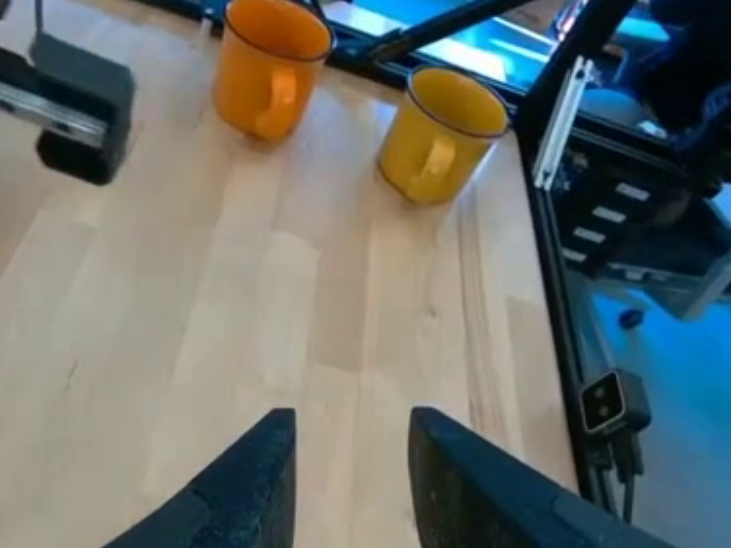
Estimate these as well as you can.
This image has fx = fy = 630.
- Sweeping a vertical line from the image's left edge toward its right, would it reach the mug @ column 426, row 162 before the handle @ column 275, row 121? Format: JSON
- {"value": "no"}
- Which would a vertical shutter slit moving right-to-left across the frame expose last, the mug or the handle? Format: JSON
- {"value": "the handle"}
